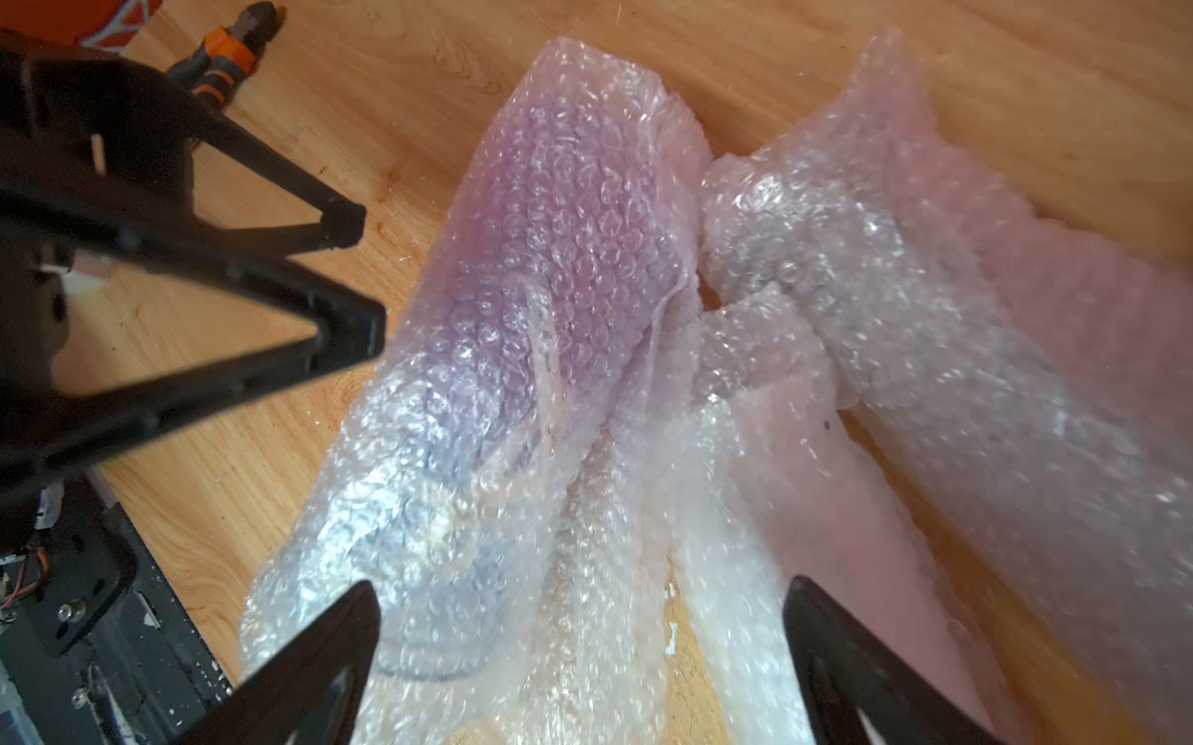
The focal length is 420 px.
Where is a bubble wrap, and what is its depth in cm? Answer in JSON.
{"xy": [561, 262], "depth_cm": 15.8}
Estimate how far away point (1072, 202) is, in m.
0.226
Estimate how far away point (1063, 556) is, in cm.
13.8
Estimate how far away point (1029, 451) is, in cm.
13.2
